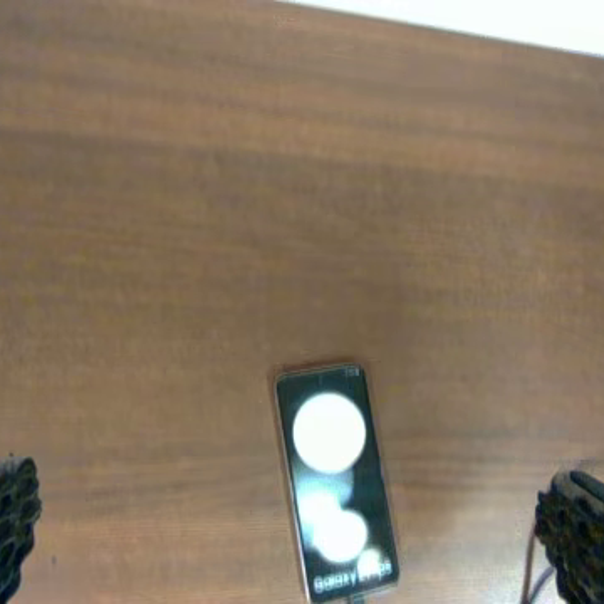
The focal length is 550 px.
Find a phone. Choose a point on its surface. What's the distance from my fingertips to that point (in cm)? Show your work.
Where the fingertips would meet: pixel (295, 495), depth ~ 9.5 cm
Phone: pixel (343, 525), depth ~ 39.8 cm
Ahead = object depth - fingertip depth = 39.8 - 9.5 = 30.3 cm
Right of the fingertips ~ 3.2 cm
Down from the fingertips ~ 13.0 cm
Total distance = sqrt(ahead**2 + right**2 + down**2) = sqrt(30.3**2 + 3.2**2 + 13.0**2) = 33.1 cm
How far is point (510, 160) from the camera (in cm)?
50.3
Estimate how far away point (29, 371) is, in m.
0.372
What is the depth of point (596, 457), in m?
0.465
